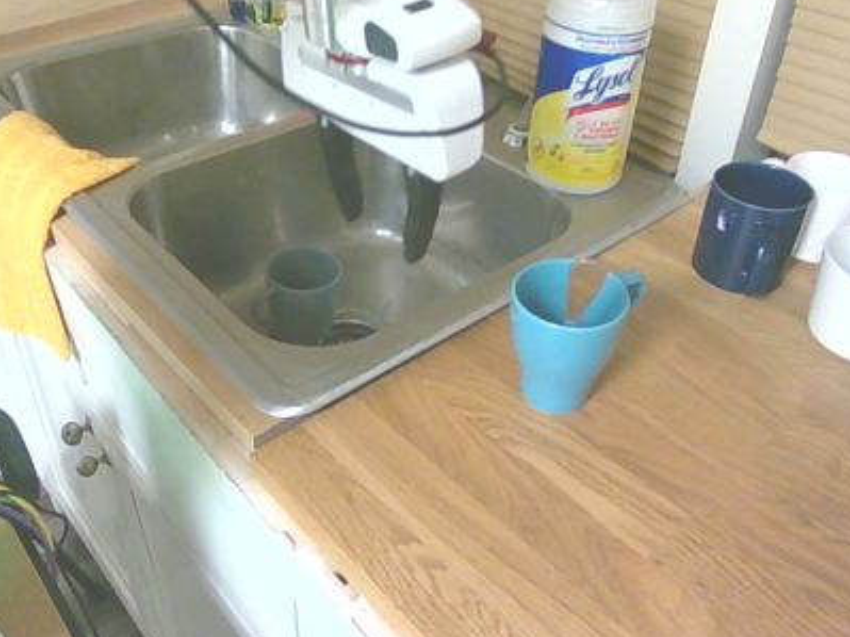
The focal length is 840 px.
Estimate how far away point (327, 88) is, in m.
0.634
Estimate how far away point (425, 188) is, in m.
0.610
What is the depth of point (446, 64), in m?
0.536
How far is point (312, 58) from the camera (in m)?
0.639
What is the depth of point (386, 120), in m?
0.584
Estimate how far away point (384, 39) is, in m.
0.522
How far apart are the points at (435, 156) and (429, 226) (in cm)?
10.1
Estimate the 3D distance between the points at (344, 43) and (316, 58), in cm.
8.8
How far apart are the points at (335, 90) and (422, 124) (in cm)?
10.3
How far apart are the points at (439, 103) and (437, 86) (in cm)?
1.1
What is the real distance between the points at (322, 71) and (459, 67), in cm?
13.1
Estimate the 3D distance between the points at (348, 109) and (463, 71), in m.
0.112
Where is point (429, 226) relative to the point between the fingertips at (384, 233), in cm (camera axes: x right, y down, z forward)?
3.3, -0.3, -4.9
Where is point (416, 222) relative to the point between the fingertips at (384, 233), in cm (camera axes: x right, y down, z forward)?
2.3, -0.5, -6.3
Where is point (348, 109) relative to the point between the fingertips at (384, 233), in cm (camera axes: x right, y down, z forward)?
-2.8, -8.8, -7.1
